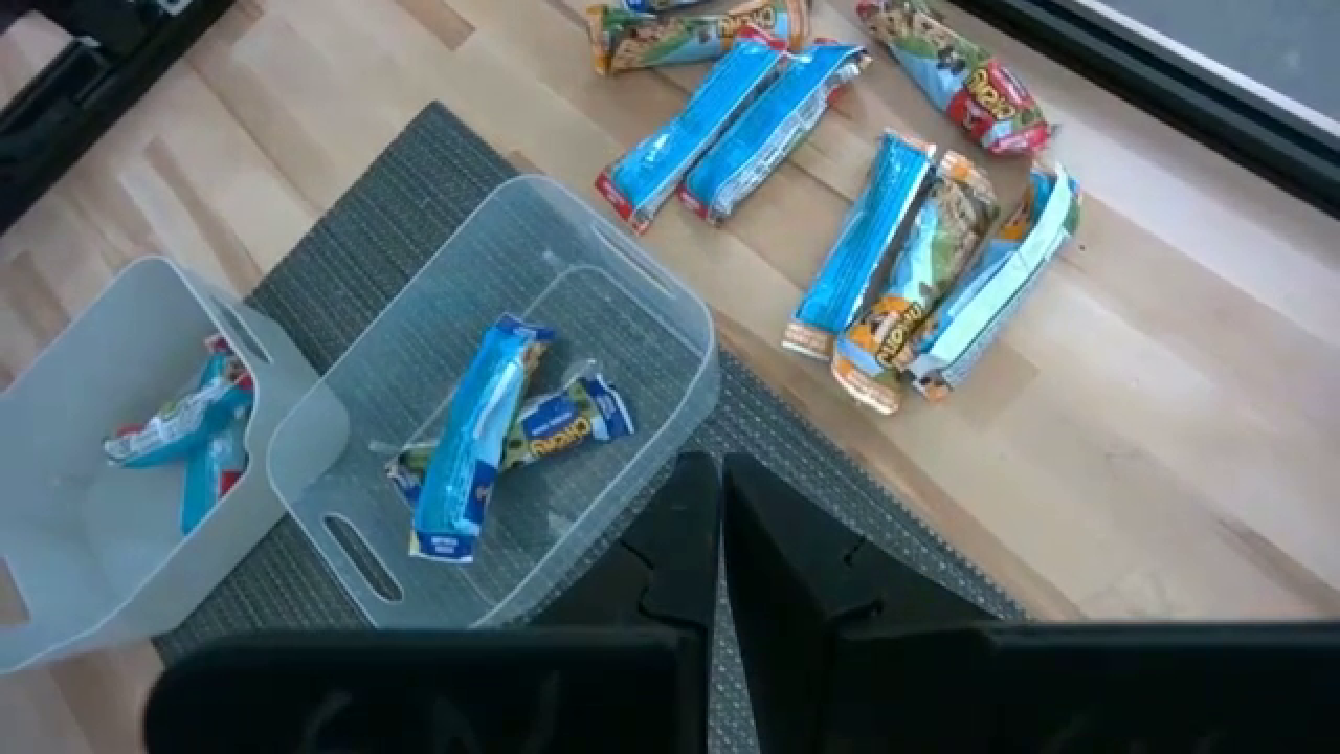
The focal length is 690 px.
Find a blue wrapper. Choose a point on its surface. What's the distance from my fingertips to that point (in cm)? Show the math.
Where the fingertips would meet: pixel (732, 490), depth ≈ 10.9 cm
Blue wrapper: pixel (486, 398), depth ≈ 34.5 cm
Ahead = object depth − fingertip depth = 34.5 − 10.9 = 23.6 cm
Right of the fingertips ≈ -10.1 cm
Down from the fingertips ≈ -0.6 cm
Total distance = √(ahead² + right² + down²) = √(23.6² + (-10.1)² + (-0.6)²) = 25.7 cm
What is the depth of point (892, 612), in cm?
6.1
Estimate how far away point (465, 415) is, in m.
0.342
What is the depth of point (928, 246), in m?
0.331
